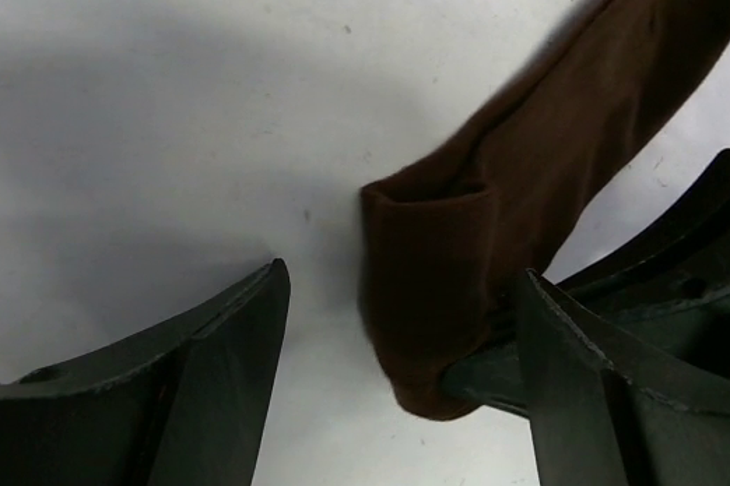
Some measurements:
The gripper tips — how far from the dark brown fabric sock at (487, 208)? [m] 0.036 meters away.
